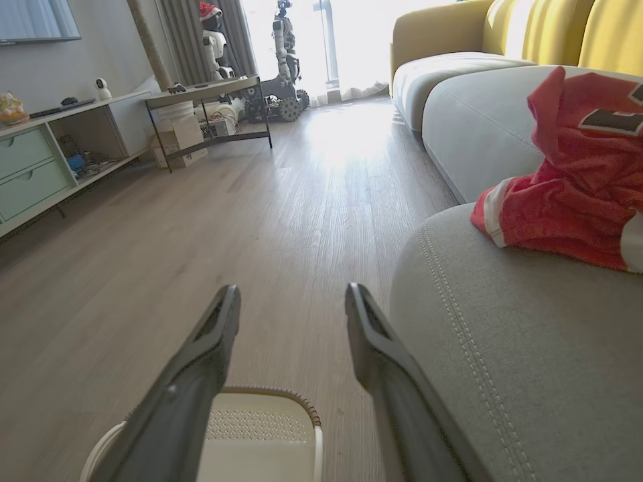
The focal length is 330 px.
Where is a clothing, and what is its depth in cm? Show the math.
Pixel: (599, 181)
Endpoints: (592, 263), (629, 81)
Size in pixels = √((629 - 592)² + (263 - 81)²) = 186 px
Real size ≈ 14.4 cm
Depth = focal length × real size / size in pixels = 330 × 14.4 / 186 = 25.5 cm
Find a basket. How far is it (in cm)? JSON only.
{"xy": [263, 423], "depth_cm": 48.6}
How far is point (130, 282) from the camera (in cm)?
116.5
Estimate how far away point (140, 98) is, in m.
2.333
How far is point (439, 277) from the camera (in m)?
0.372
